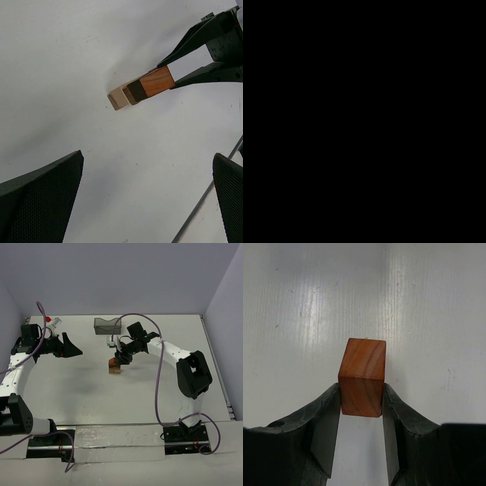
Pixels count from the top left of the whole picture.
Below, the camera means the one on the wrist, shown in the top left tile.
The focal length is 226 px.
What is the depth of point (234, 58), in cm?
27.3
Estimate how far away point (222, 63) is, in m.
0.292
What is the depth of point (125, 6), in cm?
42.3
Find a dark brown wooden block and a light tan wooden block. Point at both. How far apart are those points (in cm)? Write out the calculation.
Dark brown wooden block: pixel (134, 90), depth ≈ 32.5 cm
Light tan wooden block: pixel (119, 97), depth ≈ 35.7 cm
Offset in the image plane ≈ 2.8 cm
Depth offset = 35.7 - 32.5 = 3.2 cm
Straight-line distance = sqrt(offset in the image plane^2 + depth offset^2) = sqrt(2.8^2 + 3.2^2) = 4.3 cm
